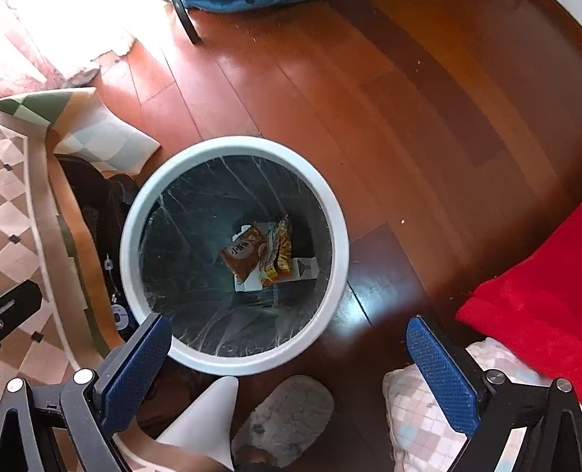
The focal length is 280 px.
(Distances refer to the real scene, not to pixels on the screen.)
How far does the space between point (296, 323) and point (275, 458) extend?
1.044 ft

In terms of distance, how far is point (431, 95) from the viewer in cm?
53.4

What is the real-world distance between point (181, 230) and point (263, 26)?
24.81 inches

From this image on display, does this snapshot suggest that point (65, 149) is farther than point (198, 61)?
No

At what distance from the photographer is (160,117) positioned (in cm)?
62.8

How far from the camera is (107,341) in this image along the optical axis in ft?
1.028

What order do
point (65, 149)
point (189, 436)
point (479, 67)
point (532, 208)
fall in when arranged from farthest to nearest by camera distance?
point (479, 67), point (532, 208), point (65, 149), point (189, 436)

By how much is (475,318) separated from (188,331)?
0.384 m

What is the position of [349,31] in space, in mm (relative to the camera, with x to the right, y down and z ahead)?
(153, -528, 586)

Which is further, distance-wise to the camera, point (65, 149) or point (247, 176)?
point (65, 149)

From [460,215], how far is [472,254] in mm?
83

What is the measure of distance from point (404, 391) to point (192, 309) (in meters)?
0.279

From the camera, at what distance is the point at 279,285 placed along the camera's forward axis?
50.8 cm

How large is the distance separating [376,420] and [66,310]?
0.562 meters

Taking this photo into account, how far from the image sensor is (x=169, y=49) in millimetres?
669

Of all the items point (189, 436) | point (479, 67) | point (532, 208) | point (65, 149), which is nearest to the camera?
point (189, 436)

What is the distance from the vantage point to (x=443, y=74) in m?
0.536

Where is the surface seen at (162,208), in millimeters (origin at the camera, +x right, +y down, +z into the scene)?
(-155, -33, 318)

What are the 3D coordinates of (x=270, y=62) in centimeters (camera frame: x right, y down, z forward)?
(-4.8, -42.5, 60.3)

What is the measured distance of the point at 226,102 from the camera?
0.603 m

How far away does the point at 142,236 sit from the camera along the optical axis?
30.2cm

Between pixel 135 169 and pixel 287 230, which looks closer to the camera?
pixel 287 230

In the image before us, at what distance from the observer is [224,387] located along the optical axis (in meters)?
0.433
